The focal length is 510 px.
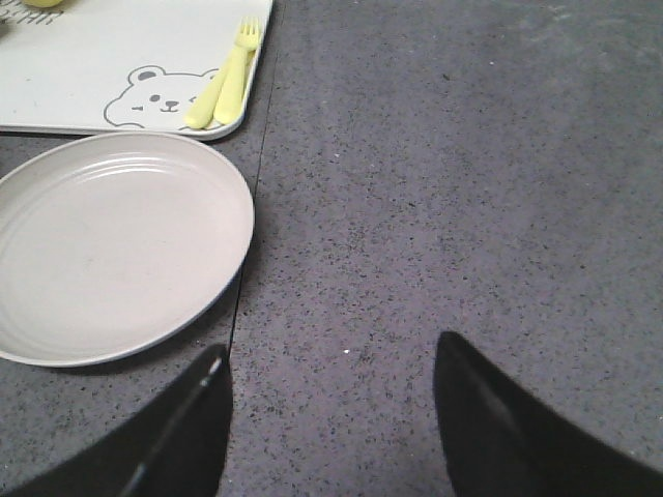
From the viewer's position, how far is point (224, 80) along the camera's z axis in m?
0.479

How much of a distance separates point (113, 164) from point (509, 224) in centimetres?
31.2

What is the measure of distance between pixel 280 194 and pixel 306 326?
0.395 feet

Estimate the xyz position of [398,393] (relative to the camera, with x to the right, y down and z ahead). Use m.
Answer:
(0.041, 0.092, 0.300)

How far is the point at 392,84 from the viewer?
1.616 ft

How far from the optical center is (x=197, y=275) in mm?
349

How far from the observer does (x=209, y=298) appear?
0.311 m

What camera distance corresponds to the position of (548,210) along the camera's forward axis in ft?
1.280

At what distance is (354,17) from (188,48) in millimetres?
185

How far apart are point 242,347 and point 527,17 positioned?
483mm

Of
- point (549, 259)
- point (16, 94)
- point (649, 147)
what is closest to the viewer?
point (549, 259)

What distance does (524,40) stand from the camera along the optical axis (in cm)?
53.9

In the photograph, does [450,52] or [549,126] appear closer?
[549,126]

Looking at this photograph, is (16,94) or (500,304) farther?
(16,94)

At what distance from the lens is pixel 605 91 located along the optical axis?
1.587ft

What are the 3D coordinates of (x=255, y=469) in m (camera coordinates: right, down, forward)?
(-0.039, 0.124, 0.274)

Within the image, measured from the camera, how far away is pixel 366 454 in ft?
0.917

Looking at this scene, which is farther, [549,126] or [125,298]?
[549,126]

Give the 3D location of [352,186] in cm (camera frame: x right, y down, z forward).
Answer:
(2.0, -4.0, 40.8)

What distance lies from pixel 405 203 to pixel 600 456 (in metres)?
0.334

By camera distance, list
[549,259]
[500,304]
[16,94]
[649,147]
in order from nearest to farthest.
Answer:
1. [500,304]
2. [549,259]
3. [649,147]
4. [16,94]

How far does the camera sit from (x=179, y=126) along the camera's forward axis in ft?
1.470
